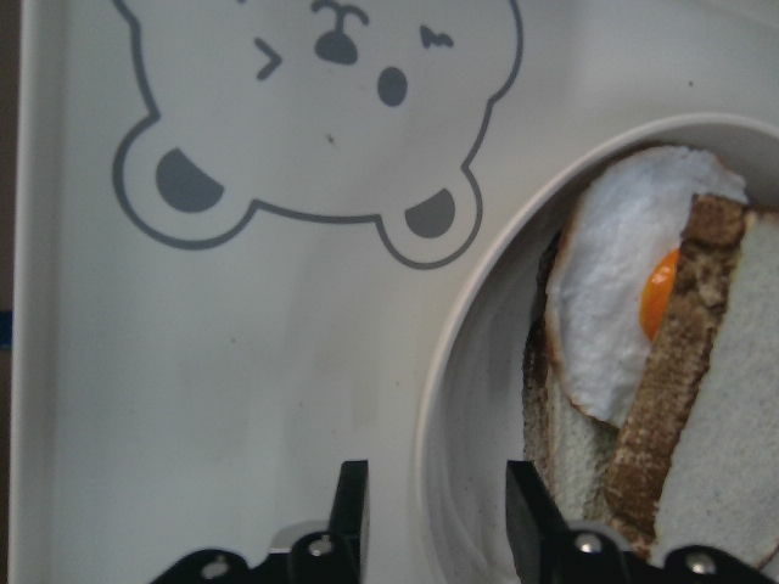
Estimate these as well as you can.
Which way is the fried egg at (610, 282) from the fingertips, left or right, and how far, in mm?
53 mm right
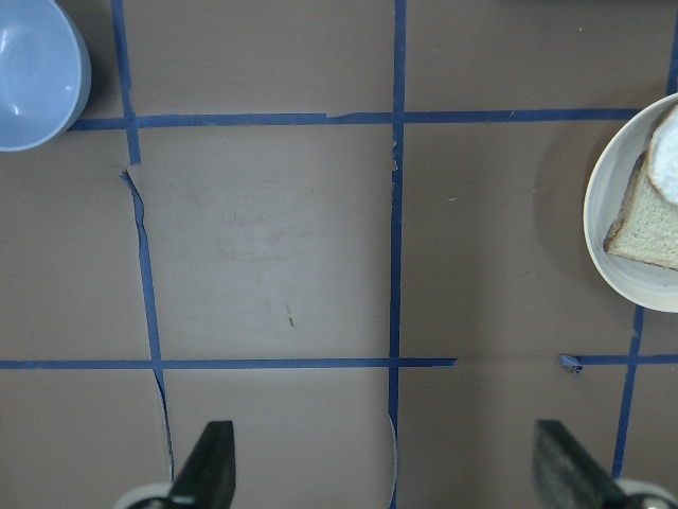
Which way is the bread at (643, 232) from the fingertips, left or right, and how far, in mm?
257 mm right
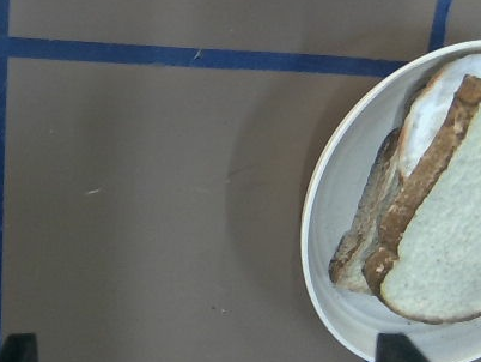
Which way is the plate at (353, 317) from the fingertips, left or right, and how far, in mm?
104 mm right
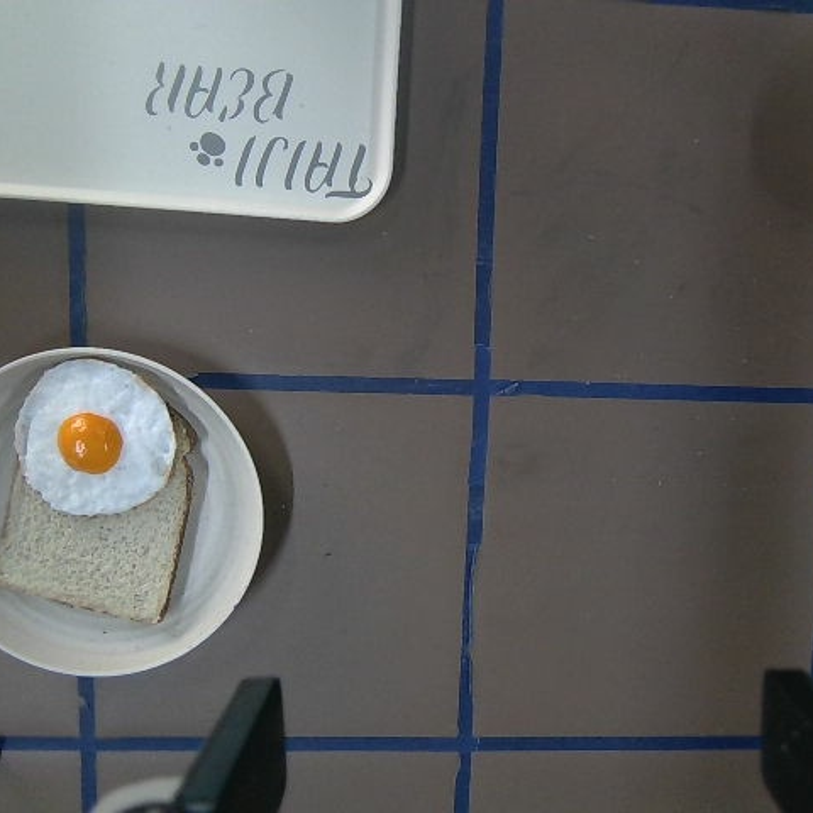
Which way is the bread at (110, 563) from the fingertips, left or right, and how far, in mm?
223 mm left
